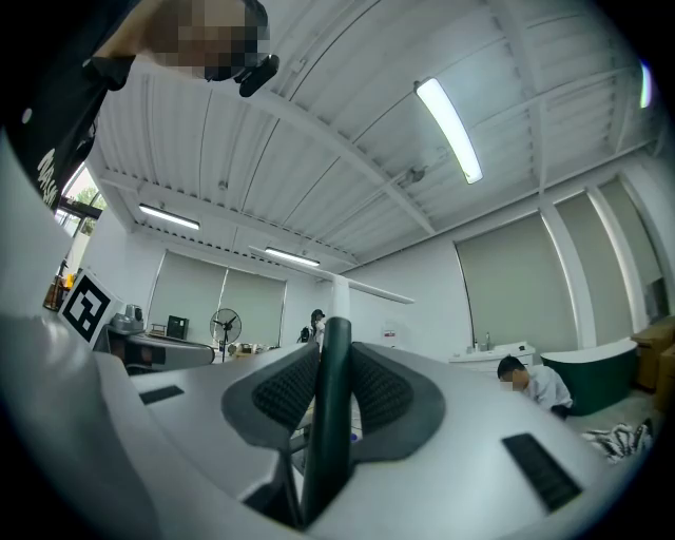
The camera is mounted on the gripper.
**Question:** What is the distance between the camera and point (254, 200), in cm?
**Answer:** Around 205.6 cm.

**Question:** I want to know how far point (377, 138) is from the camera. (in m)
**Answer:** 1.266 m or so.

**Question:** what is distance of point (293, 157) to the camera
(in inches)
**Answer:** 58.0 in, roughly.

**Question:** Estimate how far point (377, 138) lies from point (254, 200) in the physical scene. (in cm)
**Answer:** Best guess: 180.0 cm.

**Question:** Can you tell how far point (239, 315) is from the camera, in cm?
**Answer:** About 353.5 cm.

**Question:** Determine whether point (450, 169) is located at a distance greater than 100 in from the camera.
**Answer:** Nope.

